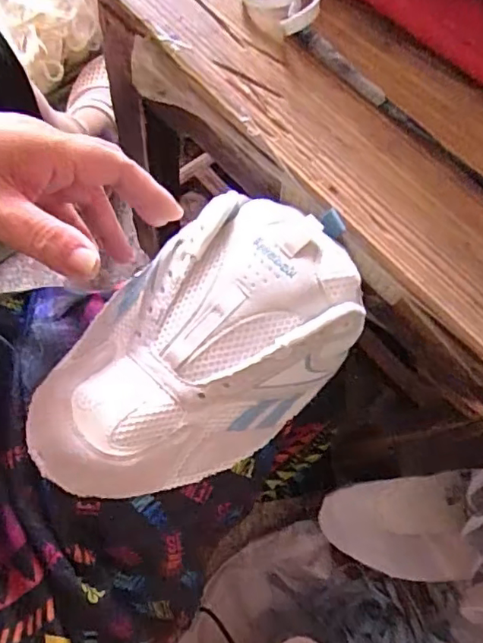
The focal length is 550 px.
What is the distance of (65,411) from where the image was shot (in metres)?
0.283

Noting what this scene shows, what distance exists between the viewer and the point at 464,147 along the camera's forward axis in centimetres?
36.3

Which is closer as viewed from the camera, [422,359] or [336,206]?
[336,206]

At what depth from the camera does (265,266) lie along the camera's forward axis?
30.7cm

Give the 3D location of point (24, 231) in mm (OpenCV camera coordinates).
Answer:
(-104, -43, 256)

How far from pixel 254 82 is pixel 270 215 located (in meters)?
0.105

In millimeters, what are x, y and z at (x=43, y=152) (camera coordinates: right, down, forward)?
(-98, -82, 266)

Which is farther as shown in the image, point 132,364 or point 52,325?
point 52,325

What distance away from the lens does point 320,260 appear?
12.18 inches

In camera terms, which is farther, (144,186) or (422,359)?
(422,359)

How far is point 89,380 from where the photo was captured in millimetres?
302

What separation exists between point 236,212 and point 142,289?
2.85 inches

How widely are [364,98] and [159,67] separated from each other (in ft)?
0.448

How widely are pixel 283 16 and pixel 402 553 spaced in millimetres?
528

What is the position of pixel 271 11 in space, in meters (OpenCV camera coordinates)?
(0.018, -0.206, 0.377)

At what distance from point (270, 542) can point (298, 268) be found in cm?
49.3

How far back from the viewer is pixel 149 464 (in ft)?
0.974

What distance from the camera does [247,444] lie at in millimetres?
334

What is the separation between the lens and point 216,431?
1.045 feet

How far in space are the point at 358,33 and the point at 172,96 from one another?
0.128 m

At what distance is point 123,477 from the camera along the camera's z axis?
0.291 meters
